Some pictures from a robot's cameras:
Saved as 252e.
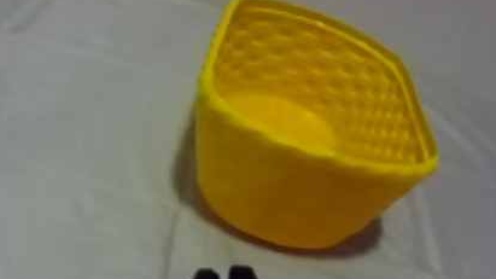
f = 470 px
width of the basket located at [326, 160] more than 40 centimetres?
No
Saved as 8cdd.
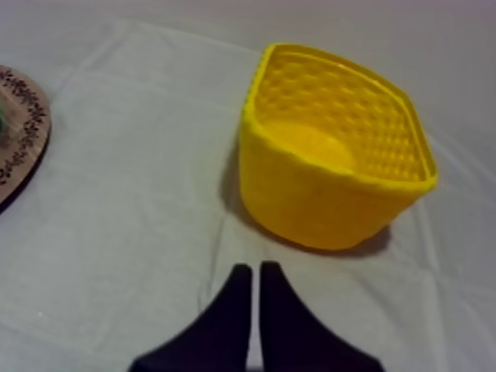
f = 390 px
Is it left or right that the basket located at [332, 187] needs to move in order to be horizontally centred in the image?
Left
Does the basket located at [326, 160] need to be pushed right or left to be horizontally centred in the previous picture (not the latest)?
Left
